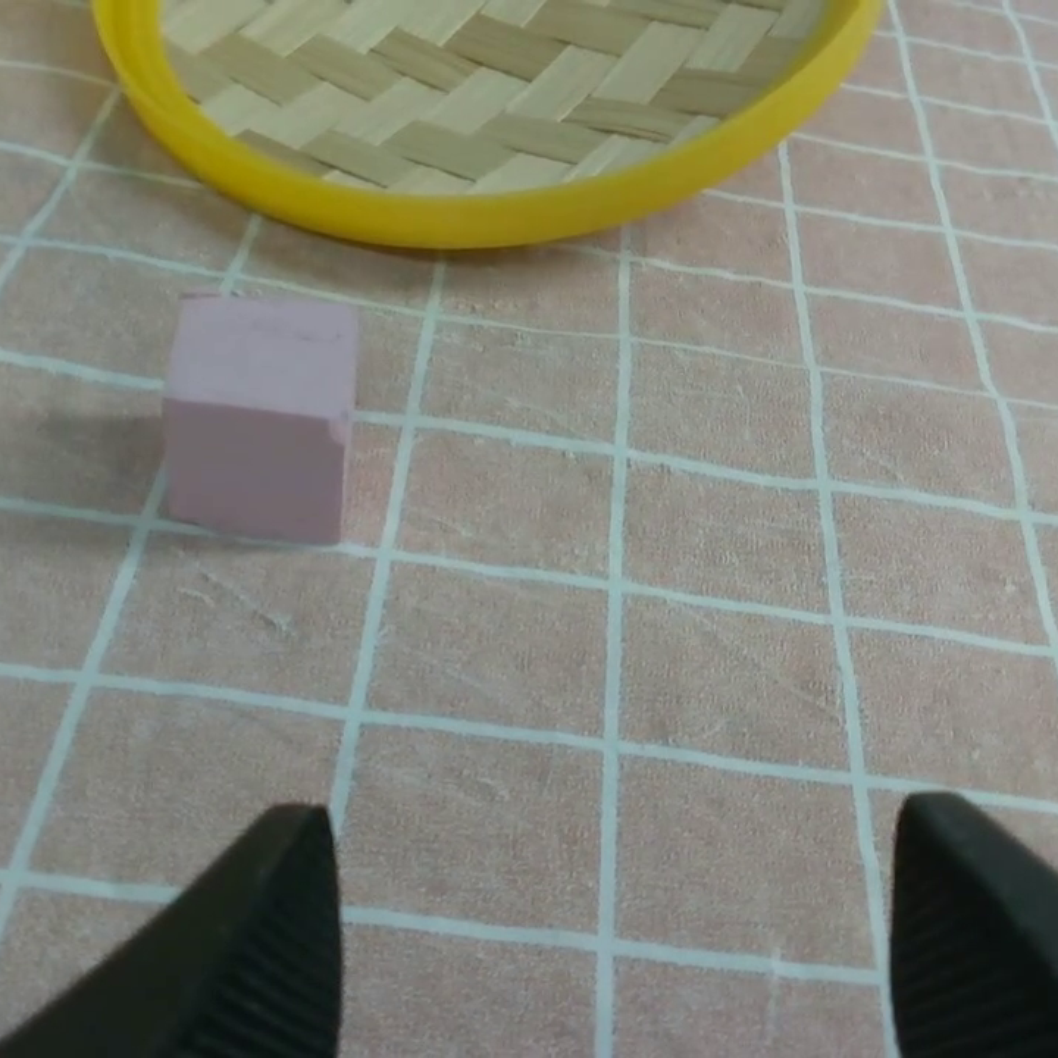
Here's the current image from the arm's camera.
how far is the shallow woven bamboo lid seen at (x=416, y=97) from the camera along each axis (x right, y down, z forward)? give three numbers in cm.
(-4.0, -12.7, 37.2)
